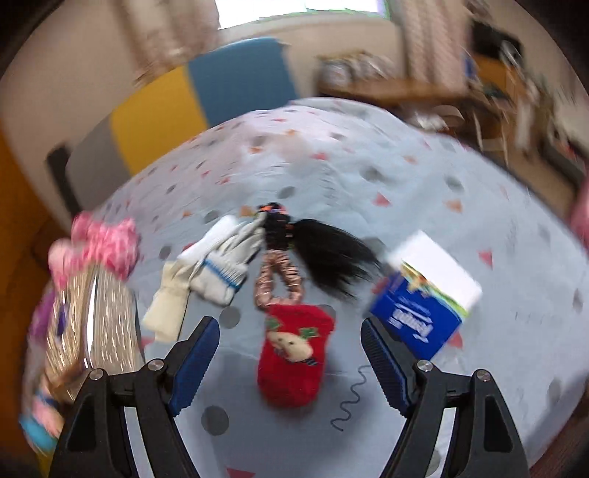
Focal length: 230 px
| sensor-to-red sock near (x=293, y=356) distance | 16.9 cm |
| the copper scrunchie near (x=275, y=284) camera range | 25.1 cm |
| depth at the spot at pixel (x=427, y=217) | 24.9 cm |
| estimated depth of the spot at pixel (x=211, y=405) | 17.5 cm |
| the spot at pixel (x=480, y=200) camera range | 23.8 cm |
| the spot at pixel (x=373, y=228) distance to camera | 26.3 cm |
